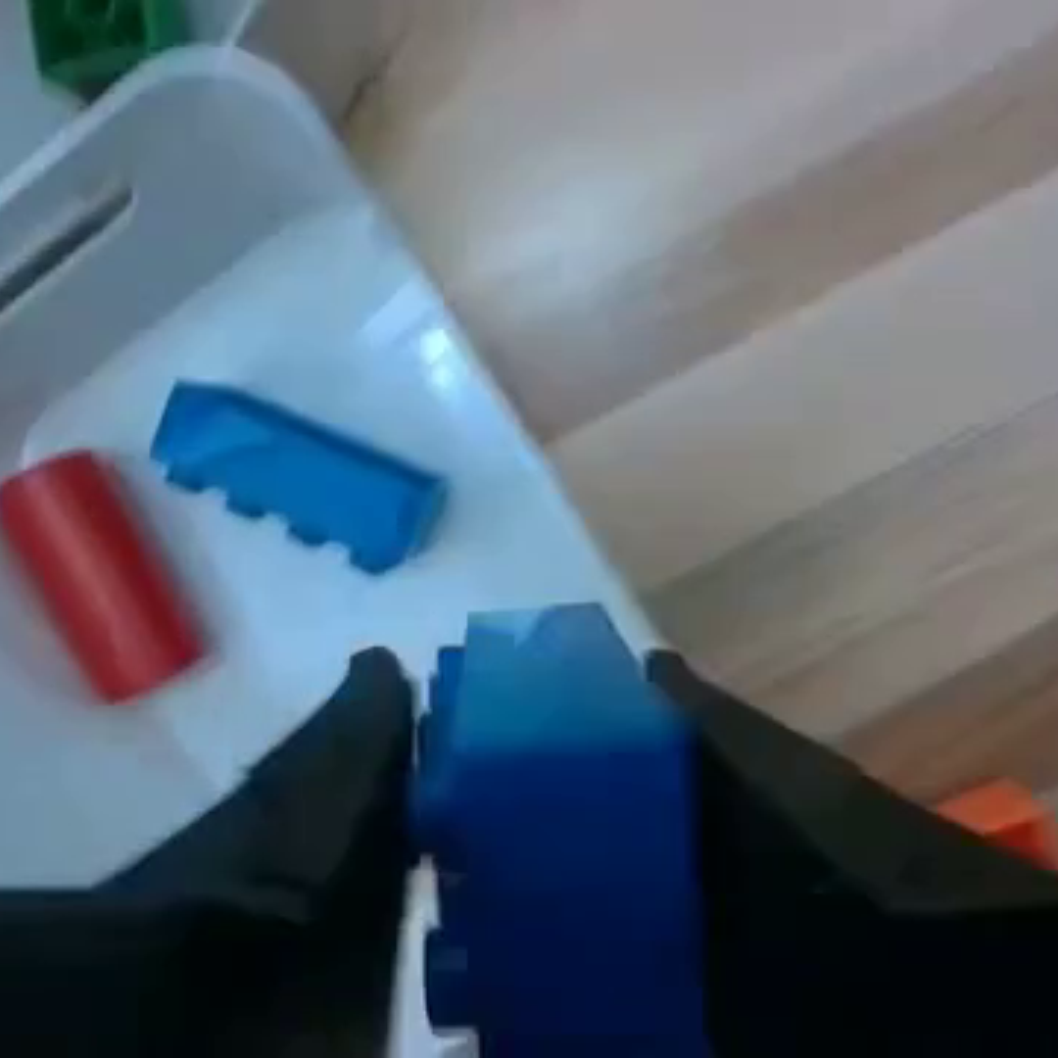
Input: width of the red half-round block at (72, 527)? No need to be exact.
Output: About 3 centimeters.
Input: How long do you think the red half-round block at (72, 527) is? No need to be exact.
Output: Roughly 6 centimeters at its longest.
Input: What is the true 3D distance from the blue block at (292, 471) to the red half-round block at (72, 527)? No need to be exact.
Output: Roughly 6 centimeters.
